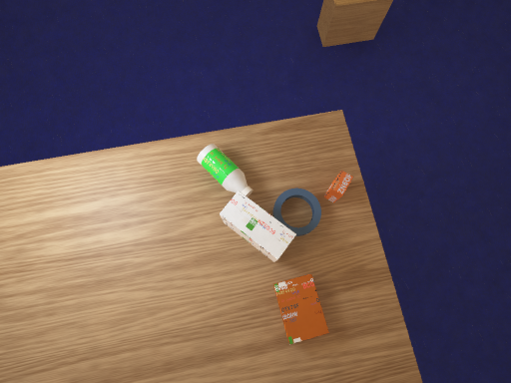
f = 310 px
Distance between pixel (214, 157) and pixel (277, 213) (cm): 19.4
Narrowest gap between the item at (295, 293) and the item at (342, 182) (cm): 17.6
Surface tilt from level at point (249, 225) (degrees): 0
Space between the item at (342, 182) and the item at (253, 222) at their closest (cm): 13.2
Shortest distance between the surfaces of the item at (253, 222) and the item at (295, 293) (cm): 4.4
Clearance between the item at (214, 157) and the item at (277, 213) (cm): 5.8
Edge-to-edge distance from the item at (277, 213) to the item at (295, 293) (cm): 8.6
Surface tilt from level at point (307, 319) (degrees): 0
